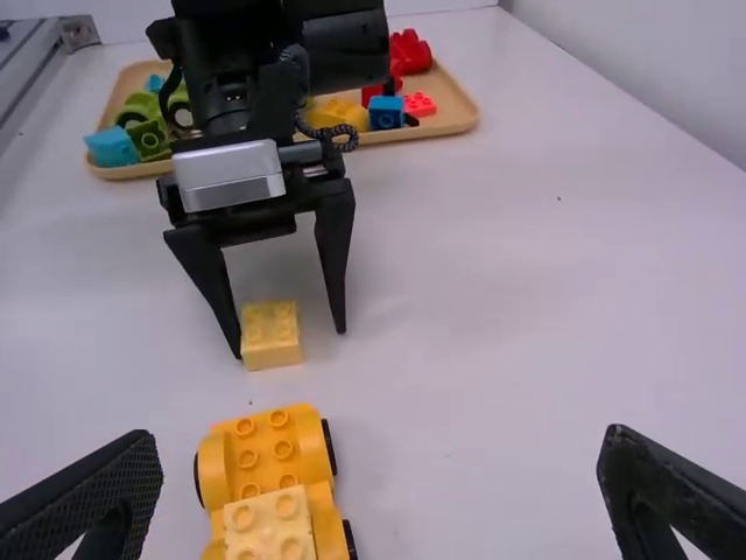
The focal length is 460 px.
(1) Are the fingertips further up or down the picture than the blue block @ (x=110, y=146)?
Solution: In the picture, the fingertips appear further down.
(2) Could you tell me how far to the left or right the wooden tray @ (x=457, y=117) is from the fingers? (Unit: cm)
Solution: Maybe 8.2 centimeters right.
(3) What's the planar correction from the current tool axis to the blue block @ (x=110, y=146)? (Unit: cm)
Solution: Jog 22.6 centimeters left and 1.1 centimeters up.
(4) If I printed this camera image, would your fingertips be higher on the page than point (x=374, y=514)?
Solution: Yes.
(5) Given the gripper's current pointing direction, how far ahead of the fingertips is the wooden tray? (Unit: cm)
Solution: 42.7 centimeters.
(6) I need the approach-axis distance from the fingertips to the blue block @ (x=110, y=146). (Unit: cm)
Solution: That'd be 32.6 centimeters.
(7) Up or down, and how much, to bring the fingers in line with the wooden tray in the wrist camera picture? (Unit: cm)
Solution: Around 2.3 centimeters up, I think.
